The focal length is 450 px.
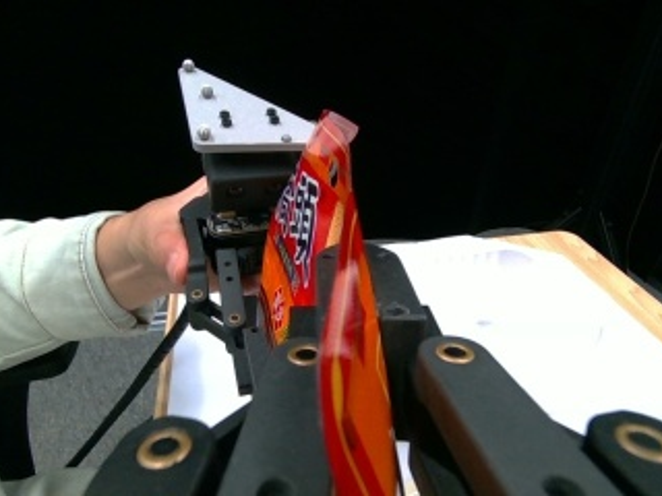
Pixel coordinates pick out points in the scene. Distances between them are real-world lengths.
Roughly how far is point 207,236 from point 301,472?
18.5cm

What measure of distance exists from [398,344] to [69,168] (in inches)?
48.17

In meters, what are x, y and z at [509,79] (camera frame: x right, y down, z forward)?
(0.504, -0.476, 1.280)

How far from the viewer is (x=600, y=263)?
24.70 inches

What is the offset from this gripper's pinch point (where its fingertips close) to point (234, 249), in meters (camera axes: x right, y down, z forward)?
(-0.053, -0.006, 0.108)

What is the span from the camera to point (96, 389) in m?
1.25

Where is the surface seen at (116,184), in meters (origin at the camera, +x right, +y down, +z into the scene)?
(-0.551, -0.163, 1.136)

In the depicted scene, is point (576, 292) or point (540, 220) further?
point (540, 220)

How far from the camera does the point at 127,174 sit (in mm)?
1129

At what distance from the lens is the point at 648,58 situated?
1221mm

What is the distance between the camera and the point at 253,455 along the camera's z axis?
50 mm

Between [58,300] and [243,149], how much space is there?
0.718 ft

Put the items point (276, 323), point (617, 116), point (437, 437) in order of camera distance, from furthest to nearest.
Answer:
point (617, 116), point (276, 323), point (437, 437)

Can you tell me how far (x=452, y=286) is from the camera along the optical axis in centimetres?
55.6

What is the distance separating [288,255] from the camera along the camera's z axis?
6.18 inches

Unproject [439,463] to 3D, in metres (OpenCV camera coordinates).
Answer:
(0.016, 0.032, 0.068)

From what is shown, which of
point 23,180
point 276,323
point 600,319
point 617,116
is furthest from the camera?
point 617,116

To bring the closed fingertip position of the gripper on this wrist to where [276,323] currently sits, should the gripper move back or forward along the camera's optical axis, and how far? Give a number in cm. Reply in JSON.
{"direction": "forward", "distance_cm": 6.0}

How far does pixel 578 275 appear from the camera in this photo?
1.900ft

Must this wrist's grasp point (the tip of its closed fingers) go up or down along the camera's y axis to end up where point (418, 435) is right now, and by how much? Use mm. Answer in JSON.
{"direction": "down", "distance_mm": 25}

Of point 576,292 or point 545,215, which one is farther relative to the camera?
point 545,215

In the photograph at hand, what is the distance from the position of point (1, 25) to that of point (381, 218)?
1.06 m

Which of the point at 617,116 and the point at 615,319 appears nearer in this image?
the point at 615,319

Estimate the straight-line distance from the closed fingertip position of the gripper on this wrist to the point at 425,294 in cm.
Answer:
44.5

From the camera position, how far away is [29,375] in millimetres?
415

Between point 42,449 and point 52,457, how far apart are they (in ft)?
0.14

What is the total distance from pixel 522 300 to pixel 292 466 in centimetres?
54.2
